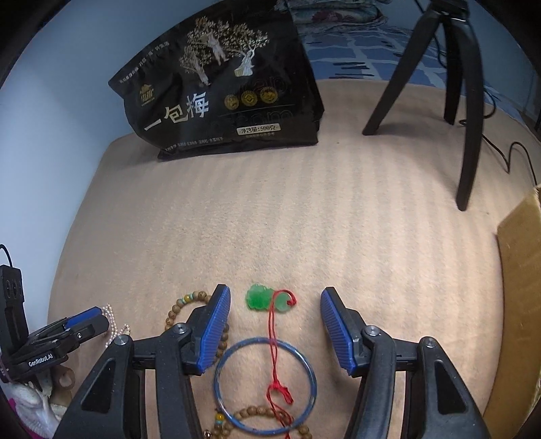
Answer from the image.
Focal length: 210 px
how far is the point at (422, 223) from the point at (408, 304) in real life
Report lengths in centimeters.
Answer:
It comes to 6.2 centimeters.
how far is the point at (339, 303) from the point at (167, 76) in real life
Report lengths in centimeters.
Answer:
It comes to 26.3 centimeters.
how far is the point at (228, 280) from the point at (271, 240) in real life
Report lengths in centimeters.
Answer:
It comes to 4.4 centimeters.
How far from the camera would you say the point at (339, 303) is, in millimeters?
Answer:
Around 99 millimeters.
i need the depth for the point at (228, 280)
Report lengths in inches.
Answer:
Looks like 6.0 inches.
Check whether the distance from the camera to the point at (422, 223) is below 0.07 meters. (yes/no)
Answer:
no
